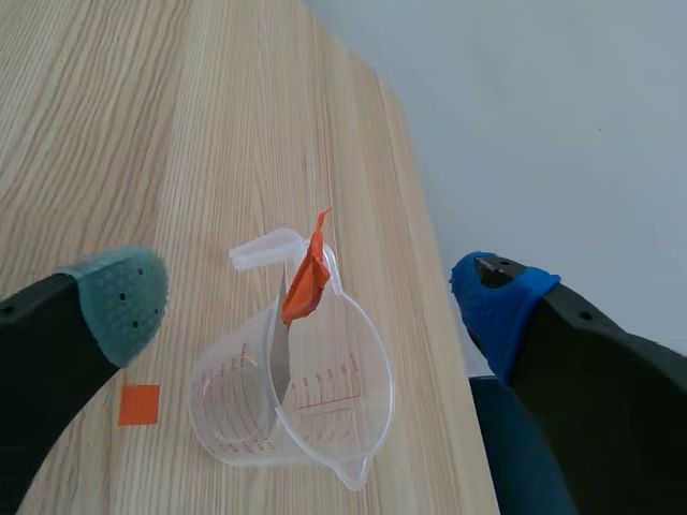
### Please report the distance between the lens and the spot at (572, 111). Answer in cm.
83.8

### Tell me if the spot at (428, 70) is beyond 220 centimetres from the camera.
No.

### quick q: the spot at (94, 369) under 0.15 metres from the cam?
Yes.

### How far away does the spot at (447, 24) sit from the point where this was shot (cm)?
87.9

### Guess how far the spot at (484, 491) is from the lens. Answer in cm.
44.0

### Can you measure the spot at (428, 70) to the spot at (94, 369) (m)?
0.973

